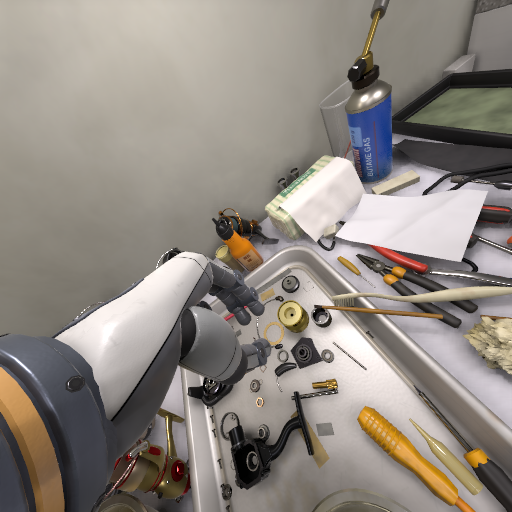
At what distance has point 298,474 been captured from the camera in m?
0.220

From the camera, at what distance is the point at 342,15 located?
0.349m

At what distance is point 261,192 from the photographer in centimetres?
48.6

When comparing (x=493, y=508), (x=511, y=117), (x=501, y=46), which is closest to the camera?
(x=493, y=508)

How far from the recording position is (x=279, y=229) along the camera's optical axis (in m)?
0.457

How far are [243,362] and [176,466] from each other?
10.83 inches

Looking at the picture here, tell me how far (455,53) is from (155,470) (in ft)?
3.271

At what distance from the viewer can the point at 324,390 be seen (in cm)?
25.2

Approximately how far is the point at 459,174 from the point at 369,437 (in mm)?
408

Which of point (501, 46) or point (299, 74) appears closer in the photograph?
point (299, 74)

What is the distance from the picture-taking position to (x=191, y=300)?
101mm

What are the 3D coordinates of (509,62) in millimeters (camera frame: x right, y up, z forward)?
(569, 435, 436)

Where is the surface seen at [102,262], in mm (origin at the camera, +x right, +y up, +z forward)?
(-344, -15, 436)

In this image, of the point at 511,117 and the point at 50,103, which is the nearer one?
the point at 50,103

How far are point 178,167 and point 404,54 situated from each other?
0.552 metres

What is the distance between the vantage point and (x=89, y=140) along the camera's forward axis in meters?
0.317

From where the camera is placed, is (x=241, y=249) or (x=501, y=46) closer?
(x=241, y=249)

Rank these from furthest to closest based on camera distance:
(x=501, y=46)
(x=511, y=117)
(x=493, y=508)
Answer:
1. (x=501, y=46)
2. (x=511, y=117)
3. (x=493, y=508)

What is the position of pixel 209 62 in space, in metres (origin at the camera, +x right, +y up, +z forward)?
(-0.076, 0.317, 0.318)

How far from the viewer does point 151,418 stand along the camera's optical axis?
0.224 feet

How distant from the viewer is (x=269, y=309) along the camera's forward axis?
360mm

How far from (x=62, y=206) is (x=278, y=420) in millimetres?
499

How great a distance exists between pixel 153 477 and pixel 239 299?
25.6cm
